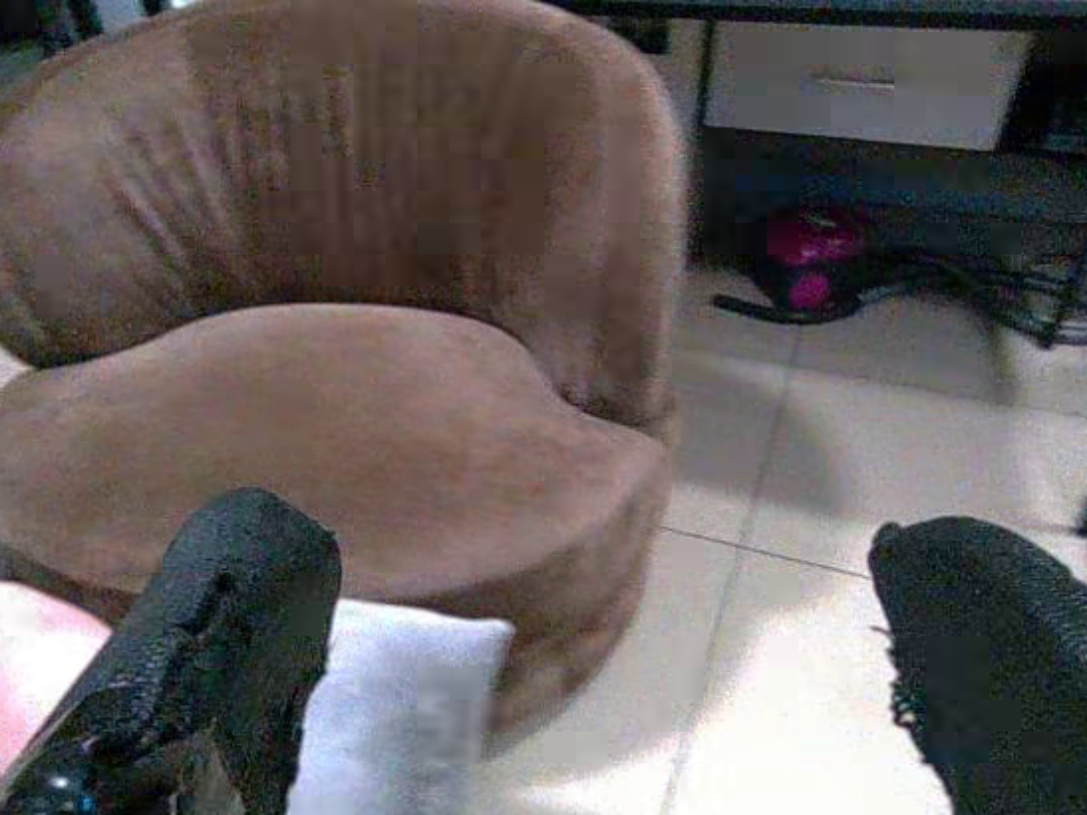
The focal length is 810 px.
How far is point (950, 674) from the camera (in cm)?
8.7
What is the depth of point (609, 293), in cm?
74.8
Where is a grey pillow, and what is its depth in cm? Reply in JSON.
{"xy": [386, 736], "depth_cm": 60.1}
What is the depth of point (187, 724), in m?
0.061
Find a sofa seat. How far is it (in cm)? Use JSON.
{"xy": [309, 436], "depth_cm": 76.8}
